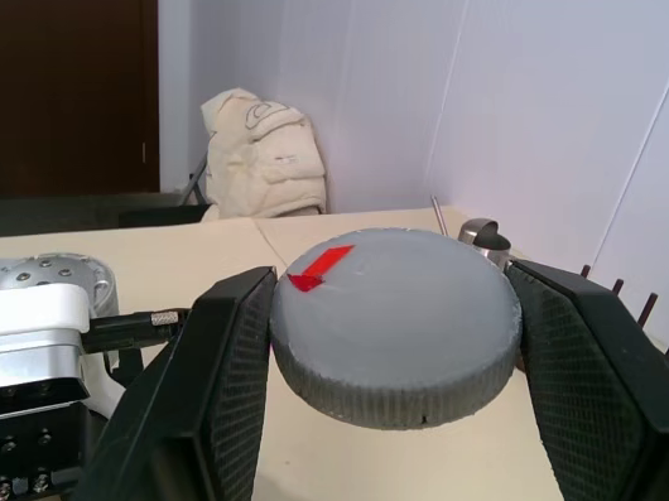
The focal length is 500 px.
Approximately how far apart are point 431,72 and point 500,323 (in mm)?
866

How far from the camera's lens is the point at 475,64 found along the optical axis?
2.609 ft

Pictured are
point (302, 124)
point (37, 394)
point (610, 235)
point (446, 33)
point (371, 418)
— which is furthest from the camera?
point (302, 124)

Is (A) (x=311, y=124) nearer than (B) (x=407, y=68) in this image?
No

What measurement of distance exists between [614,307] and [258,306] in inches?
2.25

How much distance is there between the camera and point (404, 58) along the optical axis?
93.3cm

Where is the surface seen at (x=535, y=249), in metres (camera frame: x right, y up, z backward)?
(0.297, 0.003, -0.729)

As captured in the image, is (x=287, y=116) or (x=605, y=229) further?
(x=287, y=116)

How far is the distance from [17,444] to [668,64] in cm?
66.9

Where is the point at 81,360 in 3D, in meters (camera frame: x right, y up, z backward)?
(-0.086, -0.037, -0.174)

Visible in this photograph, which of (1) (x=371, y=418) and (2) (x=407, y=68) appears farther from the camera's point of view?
(2) (x=407, y=68)

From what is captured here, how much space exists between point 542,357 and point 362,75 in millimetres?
1044

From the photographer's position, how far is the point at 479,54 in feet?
2.576

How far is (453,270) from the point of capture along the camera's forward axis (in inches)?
3.99

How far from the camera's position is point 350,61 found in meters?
1.086

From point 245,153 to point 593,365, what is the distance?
1331 mm

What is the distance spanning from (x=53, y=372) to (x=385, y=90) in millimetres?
924

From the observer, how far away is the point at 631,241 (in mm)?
607

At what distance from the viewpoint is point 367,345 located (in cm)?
8.5

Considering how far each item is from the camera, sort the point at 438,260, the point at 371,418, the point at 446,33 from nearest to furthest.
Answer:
the point at 371,418, the point at 438,260, the point at 446,33

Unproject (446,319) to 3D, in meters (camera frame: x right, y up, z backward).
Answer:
(0.020, -0.012, -0.089)

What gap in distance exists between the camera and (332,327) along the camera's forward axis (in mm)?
89

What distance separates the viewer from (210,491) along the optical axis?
0.063 meters
